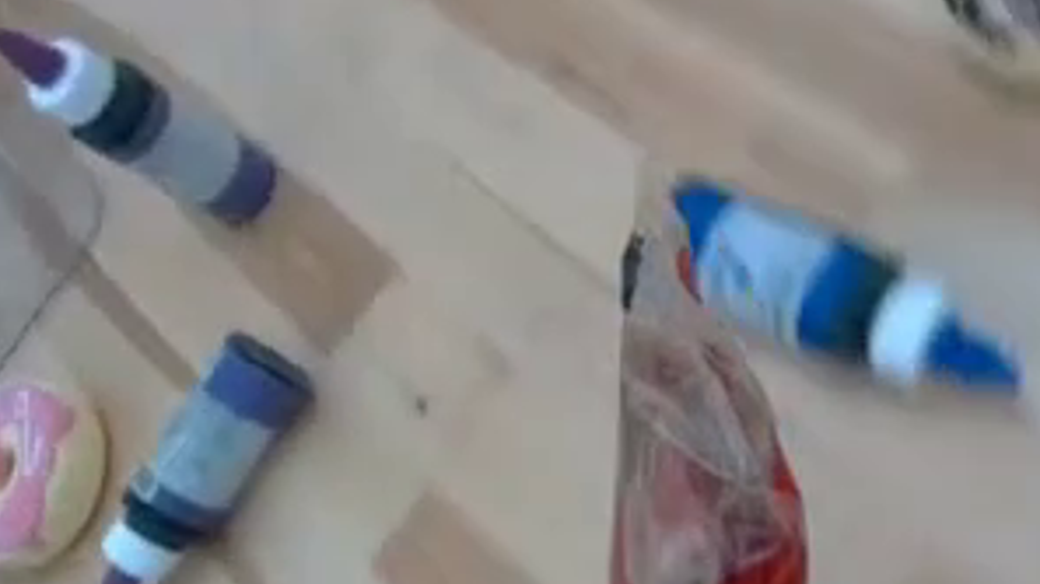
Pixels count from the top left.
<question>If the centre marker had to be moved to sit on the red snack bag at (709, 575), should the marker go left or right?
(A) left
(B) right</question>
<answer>B</answer>
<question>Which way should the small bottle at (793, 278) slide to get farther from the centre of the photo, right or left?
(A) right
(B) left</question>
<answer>A</answer>
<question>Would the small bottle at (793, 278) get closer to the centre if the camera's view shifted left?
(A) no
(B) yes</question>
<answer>A</answer>
